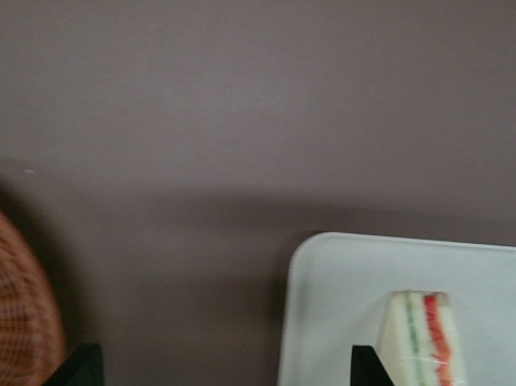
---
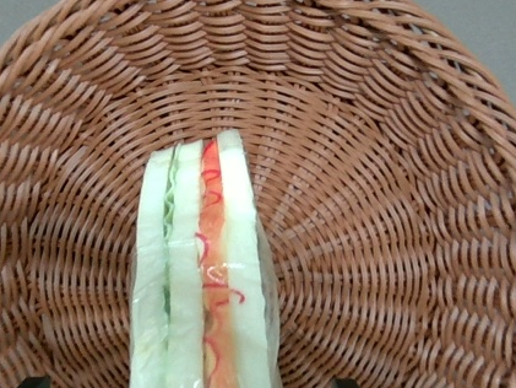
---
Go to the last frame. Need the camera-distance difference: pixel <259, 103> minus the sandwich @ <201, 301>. 8.1cm.
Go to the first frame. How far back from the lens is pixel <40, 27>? 33.3cm.
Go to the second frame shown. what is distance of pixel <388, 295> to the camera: 24.7cm.
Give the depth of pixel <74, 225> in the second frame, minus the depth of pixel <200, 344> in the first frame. -11.7cm.
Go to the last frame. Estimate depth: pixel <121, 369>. 25.0cm.
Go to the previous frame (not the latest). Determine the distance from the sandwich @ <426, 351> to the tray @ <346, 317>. 6.9cm.
